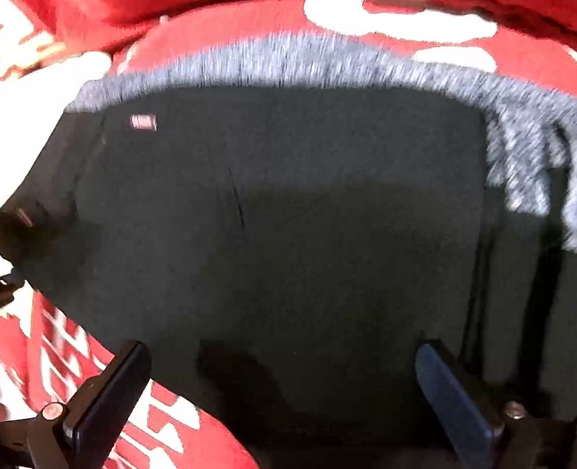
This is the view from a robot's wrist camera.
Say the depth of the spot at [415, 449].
11.0 cm
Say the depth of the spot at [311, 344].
13.6 cm
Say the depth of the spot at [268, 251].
15.1 cm
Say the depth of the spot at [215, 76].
16.8 cm
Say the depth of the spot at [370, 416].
12.1 cm
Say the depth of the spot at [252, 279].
15.1 cm
